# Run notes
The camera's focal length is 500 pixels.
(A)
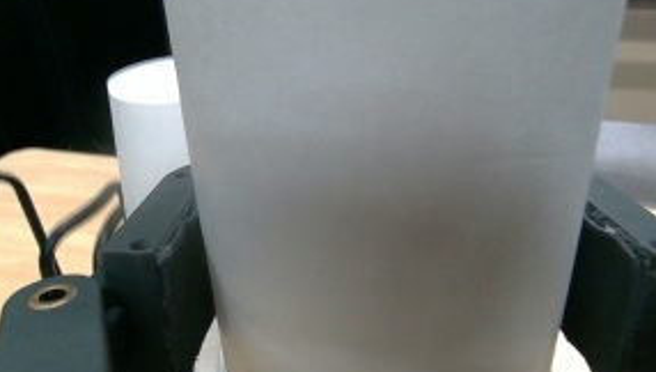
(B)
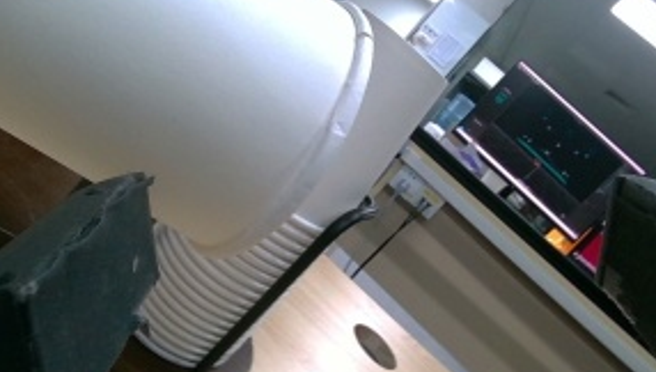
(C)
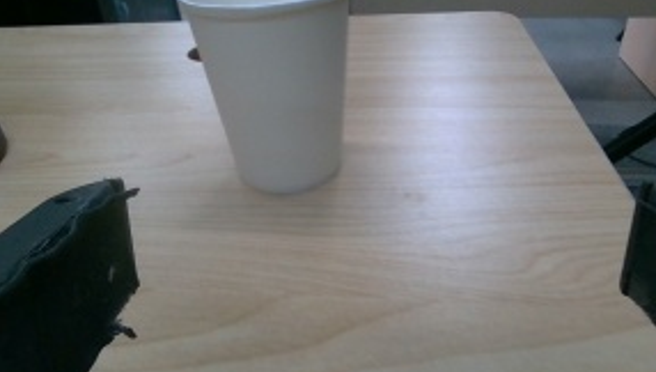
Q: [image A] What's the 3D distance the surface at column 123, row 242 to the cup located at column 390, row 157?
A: 0.041 meters
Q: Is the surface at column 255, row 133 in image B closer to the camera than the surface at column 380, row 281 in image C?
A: yes
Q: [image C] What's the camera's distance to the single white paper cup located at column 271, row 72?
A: 0.195 meters
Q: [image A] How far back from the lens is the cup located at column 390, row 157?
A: 0.052 meters
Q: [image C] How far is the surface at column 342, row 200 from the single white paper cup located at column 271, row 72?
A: 0.068 meters
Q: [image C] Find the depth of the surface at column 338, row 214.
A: 0.220 meters
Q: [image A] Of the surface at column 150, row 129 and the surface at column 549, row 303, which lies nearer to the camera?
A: the surface at column 549, row 303
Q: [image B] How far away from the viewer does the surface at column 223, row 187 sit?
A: 0.095 meters
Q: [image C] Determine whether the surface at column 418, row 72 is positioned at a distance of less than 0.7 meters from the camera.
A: yes
